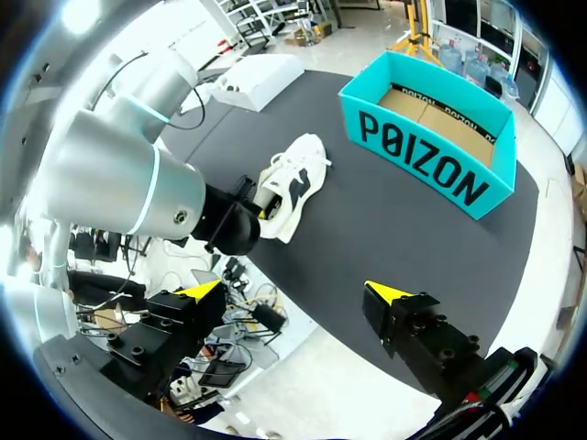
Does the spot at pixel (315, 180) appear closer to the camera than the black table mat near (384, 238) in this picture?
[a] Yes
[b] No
[b]
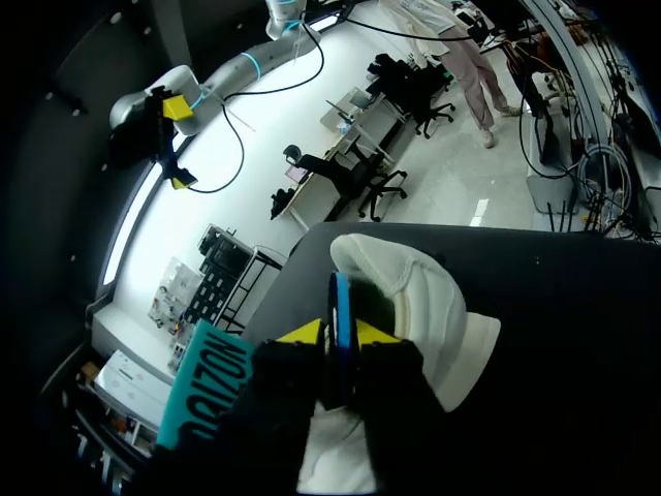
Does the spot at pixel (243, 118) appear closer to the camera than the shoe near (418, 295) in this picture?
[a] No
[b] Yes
[a]
